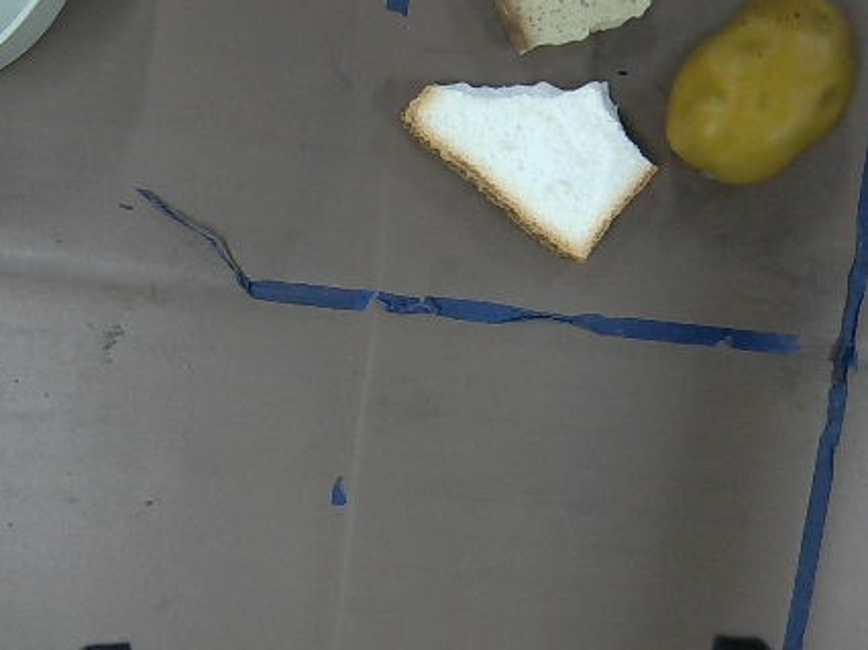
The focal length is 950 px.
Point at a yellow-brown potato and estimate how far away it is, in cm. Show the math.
Position in the image: (761, 82)
Edge pixels: (716, 32), (812, 145)
Apparent size = √((812 − 716)² + (145 − 32)²) = 148 px
Real size ≈ 6.5 cm
Distance from the camera = focal length × real size ÷ apparent size = 950 × 6.5 ÷ 148 = 41.7 cm
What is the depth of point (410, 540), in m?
0.467
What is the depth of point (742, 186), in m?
0.453
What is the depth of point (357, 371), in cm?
45.7
